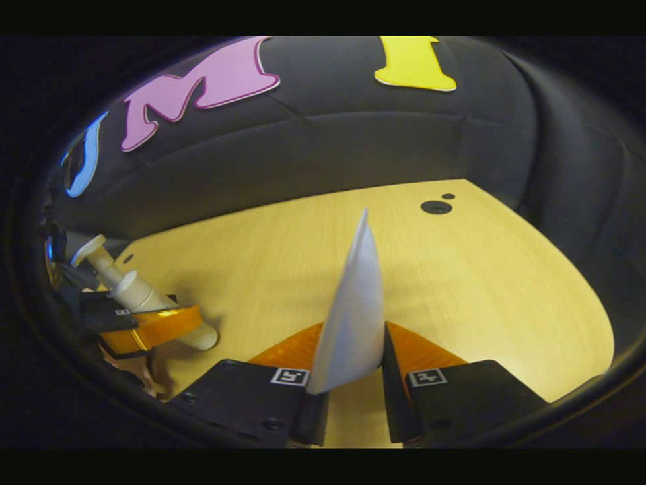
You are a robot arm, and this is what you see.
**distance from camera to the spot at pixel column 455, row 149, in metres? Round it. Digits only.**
0.33

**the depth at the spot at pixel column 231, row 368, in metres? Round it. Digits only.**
0.07

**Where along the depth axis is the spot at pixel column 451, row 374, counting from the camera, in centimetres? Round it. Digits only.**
5

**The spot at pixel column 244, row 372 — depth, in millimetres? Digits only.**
65

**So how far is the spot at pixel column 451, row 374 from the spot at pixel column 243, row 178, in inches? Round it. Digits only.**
19

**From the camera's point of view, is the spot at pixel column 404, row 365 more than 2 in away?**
Yep.

